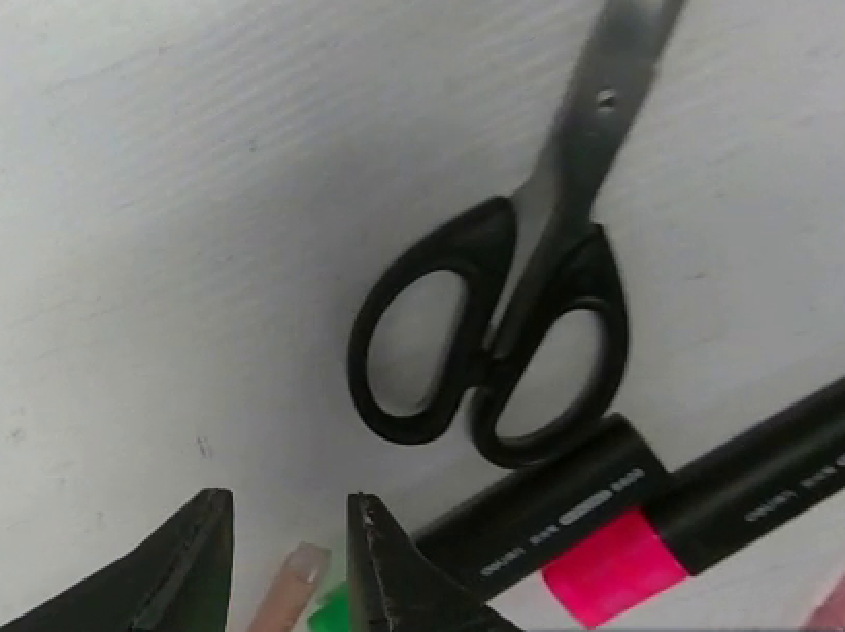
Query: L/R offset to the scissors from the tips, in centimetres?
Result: Right: 6.1 centimetres
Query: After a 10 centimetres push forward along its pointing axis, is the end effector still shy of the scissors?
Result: No
